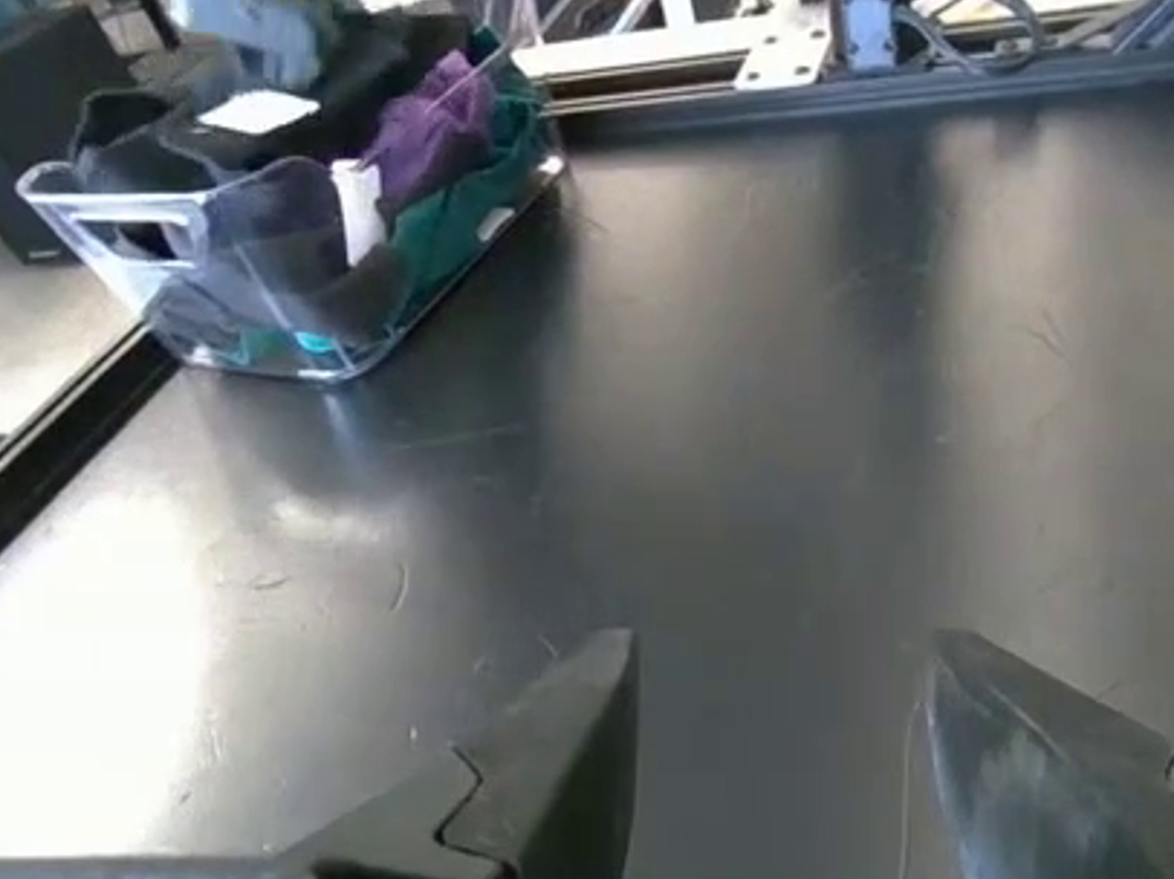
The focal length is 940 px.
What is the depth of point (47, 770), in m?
0.318
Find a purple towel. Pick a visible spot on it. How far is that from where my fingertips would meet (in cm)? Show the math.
Where the fingertips would meet: at (796, 679), depth ≈ 11.0 cm
Purple towel: at (429, 148), depth ≈ 42.9 cm
Forward = object depth − fingertip depth = 42.9 − 11.0 = 31.9 cm
Right of the fingertips ≈ -13.9 cm
Down from the fingertips ≈ -18.7 cm
Distance = √(forward² + right² + down²) = √(31.9² + (-13.9)² + (-18.7)²) = 39.5 cm
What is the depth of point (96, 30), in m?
3.051
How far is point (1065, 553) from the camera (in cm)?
28.8
